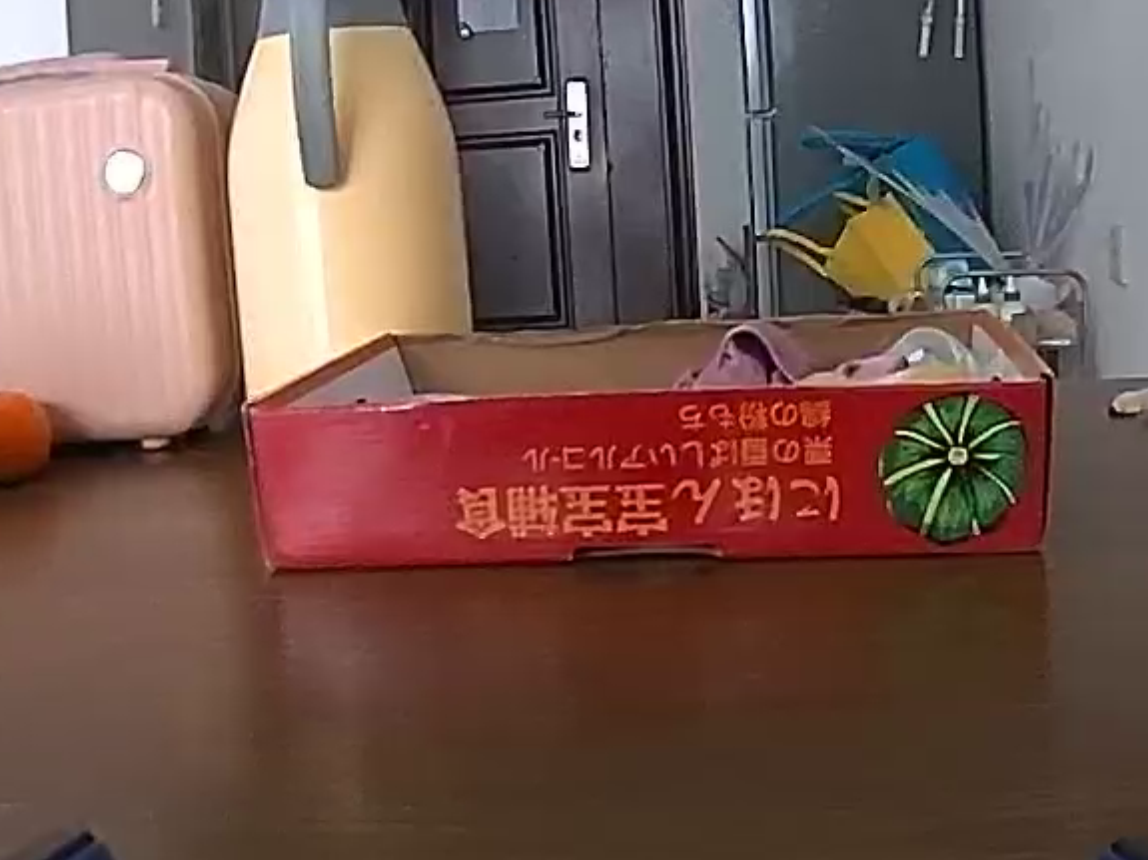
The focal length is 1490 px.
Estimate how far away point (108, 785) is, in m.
0.409
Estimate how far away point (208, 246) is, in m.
0.890
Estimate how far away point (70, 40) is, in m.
2.984
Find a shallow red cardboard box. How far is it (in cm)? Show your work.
Pixel: (659, 465)
Edge pixels: (248, 446), (1052, 427)
Span in pixels = √((1052 - 248)² + (446 - 427)²) = 804 px
Real span ≈ 32.4 cm
Depth = focal length × real span / span in pixels = 1490 × 32.4 / 804 = 60.0 cm
